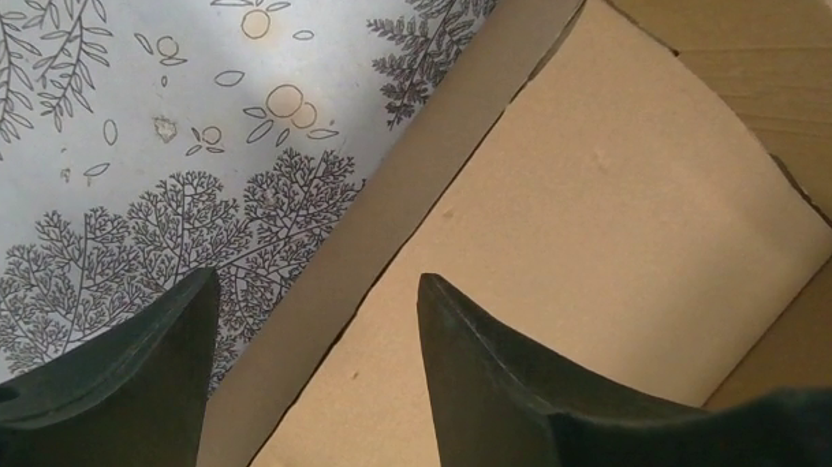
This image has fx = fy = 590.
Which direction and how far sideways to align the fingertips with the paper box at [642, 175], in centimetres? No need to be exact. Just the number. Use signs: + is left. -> -11
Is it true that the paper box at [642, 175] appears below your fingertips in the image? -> no
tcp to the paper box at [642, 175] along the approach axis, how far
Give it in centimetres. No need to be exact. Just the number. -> 6
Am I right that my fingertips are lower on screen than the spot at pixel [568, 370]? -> no
